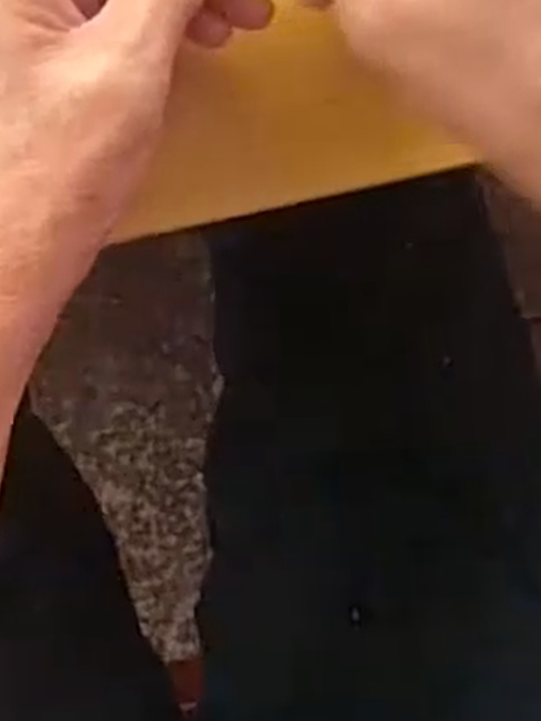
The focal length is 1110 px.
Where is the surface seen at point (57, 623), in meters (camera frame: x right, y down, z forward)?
(-0.095, 0.116, 0.499)

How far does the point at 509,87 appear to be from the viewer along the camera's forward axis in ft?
0.90

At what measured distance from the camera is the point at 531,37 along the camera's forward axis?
0.882ft

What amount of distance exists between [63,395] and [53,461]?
13.20 inches

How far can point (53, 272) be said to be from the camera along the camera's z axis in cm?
28.1

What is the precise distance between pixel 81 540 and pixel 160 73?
0.28 m

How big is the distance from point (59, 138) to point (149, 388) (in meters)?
0.60

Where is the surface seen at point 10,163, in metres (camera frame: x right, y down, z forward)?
(-0.065, -0.049, 0.267)

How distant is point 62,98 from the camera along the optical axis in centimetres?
26.2

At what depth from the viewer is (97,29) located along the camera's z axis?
0.27 m

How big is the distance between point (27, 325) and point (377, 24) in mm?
119

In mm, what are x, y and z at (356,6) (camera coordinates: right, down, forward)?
(22, -90, 276)

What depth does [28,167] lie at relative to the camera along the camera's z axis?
267 mm

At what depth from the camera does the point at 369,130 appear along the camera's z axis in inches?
13.86

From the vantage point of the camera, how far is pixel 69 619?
49.9 centimetres

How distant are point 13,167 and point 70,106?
0.070 feet

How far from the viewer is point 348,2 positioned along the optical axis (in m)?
0.28

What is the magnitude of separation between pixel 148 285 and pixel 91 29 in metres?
0.59
